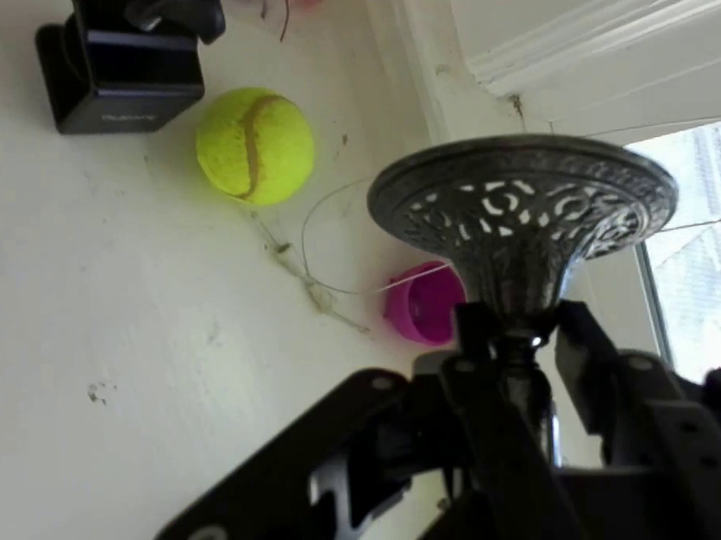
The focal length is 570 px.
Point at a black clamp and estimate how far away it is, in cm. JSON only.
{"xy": [135, 62], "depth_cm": 24.5}
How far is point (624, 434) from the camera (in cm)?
10.7
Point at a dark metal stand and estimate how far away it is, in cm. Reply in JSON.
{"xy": [533, 187], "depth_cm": 14.7}
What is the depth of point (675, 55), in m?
0.346
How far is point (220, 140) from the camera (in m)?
0.296
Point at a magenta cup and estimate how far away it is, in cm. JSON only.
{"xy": [423, 306], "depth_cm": 42.4}
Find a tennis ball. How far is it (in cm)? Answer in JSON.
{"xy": [255, 145], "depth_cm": 30.2}
